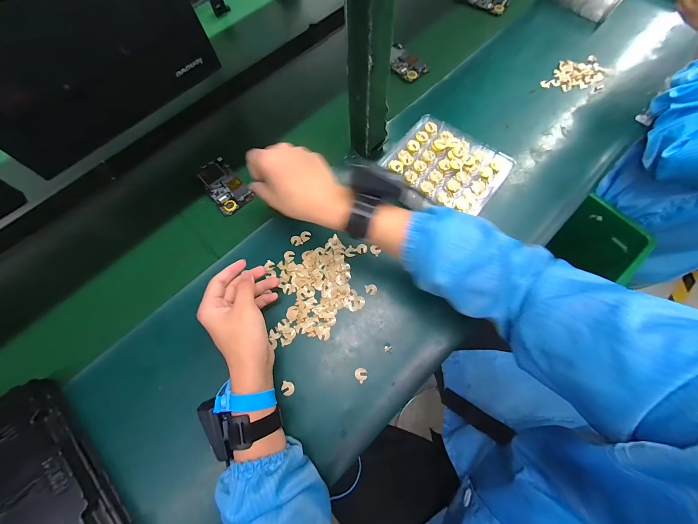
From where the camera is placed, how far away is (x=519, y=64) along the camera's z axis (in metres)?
0.635

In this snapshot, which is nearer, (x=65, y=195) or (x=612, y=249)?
(x=65, y=195)

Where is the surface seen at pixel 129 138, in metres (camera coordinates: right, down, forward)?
(-0.450, -0.253, 0.610)

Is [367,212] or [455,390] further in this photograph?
[455,390]

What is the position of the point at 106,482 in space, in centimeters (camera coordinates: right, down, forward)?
(-29.3, 26.6, 35.8)

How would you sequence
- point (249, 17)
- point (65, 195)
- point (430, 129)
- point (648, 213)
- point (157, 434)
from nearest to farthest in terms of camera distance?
1. point (157, 434)
2. point (430, 129)
3. point (65, 195)
4. point (648, 213)
5. point (249, 17)

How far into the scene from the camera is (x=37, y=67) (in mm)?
369

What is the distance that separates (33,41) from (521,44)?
0.847 metres

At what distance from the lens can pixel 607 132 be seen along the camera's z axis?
0.571 metres

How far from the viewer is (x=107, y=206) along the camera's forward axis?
2.065 ft

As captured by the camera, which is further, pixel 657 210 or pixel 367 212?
pixel 657 210

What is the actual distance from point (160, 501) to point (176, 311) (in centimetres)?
23.9

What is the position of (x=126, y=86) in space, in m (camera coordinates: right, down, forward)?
(-0.350, -0.277, 0.468)

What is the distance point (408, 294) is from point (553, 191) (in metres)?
0.340

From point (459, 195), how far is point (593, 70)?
1.614ft

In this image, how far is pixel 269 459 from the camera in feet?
1.053

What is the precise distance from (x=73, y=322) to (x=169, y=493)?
282mm

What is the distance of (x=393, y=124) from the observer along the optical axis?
587 mm

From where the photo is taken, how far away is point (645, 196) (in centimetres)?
66.8

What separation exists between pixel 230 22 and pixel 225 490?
3.203 feet

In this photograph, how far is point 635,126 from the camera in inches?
23.00

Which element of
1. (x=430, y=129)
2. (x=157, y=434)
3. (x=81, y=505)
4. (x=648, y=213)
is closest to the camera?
(x=81, y=505)

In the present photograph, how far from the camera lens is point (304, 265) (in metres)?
0.479
